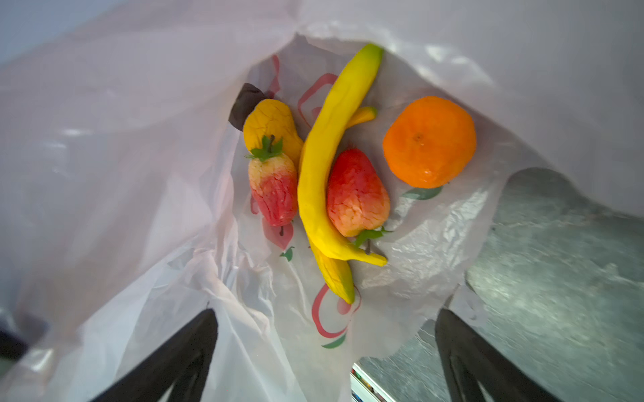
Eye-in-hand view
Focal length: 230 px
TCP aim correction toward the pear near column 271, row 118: Left 5.7 centimetres, then up 5.0 centimetres
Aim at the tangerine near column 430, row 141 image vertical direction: Up
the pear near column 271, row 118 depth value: 23.8 centimetres
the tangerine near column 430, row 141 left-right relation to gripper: Right
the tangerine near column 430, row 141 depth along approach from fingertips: 8.2 centimetres
